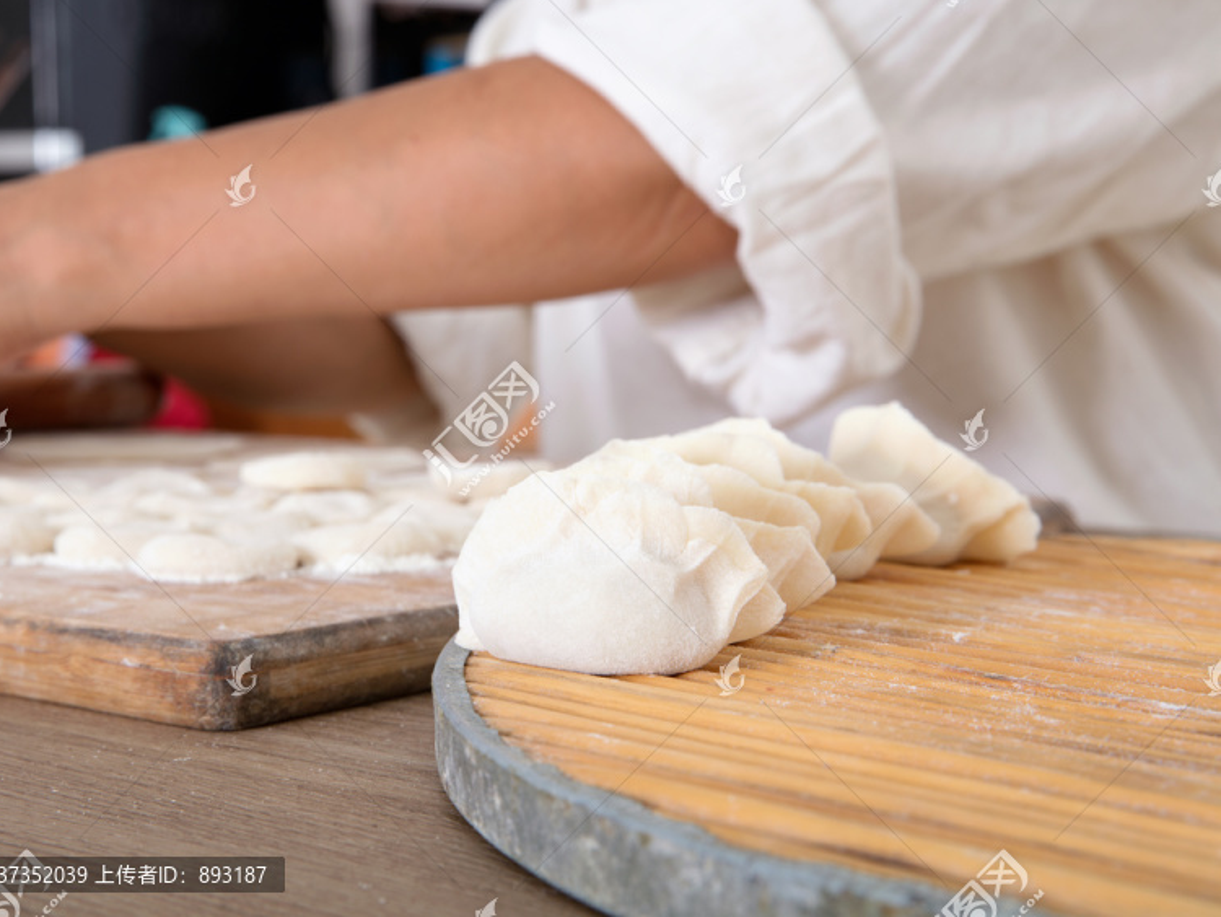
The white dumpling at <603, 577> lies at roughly 421 mm from the camera.
